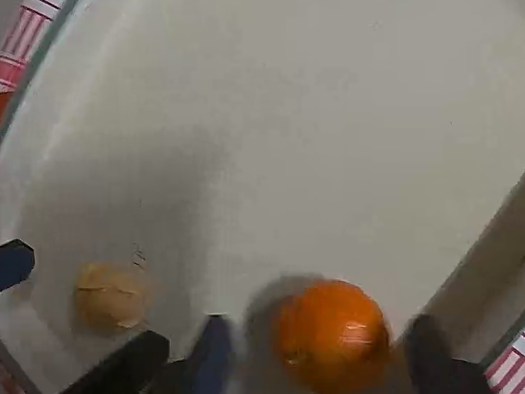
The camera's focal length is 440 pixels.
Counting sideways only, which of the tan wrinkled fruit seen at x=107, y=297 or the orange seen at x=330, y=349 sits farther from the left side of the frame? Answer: the orange
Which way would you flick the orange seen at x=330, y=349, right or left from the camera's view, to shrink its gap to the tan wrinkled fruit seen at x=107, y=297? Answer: left
